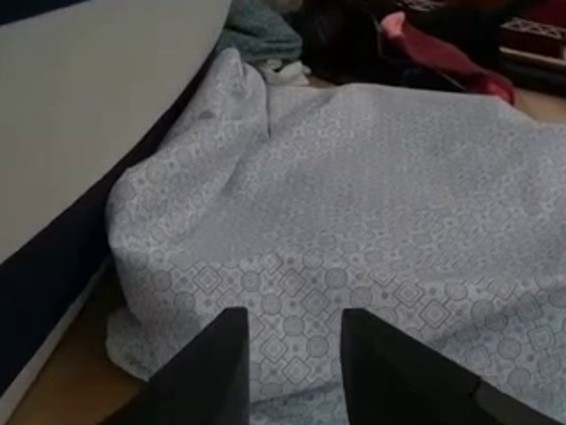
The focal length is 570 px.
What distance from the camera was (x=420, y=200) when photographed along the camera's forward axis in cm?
25.1

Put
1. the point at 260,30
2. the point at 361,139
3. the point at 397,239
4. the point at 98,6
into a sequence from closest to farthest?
the point at 98,6
the point at 397,239
the point at 361,139
the point at 260,30

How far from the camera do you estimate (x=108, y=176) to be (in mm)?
191

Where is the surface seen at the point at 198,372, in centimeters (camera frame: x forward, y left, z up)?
(7.5, 1.1, -2.1)

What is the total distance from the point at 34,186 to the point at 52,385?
0.106 metres

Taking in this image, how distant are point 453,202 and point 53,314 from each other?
0.166 meters

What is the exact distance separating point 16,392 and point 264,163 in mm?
158

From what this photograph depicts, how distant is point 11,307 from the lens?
0.509 ft

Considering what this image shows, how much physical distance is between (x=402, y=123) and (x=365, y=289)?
0.155 m

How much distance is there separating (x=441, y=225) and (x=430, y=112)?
110 millimetres

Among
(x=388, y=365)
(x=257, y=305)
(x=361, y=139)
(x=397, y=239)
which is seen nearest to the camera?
(x=388, y=365)

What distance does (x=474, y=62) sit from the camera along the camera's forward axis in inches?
24.38

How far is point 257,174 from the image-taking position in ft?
0.943

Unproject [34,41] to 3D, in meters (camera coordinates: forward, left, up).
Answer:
(0.123, 0.054, 0.037)

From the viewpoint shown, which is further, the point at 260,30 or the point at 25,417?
the point at 260,30

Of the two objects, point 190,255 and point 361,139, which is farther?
point 361,139

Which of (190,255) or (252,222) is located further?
(252,222)

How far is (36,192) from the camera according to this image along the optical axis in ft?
0.478

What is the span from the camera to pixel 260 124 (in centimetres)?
31.6

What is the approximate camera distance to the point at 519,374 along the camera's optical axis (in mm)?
193

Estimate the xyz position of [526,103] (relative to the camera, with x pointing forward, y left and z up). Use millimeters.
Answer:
(632, -258, 116)

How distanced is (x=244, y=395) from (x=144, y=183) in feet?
0.420

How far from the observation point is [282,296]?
19.0cm
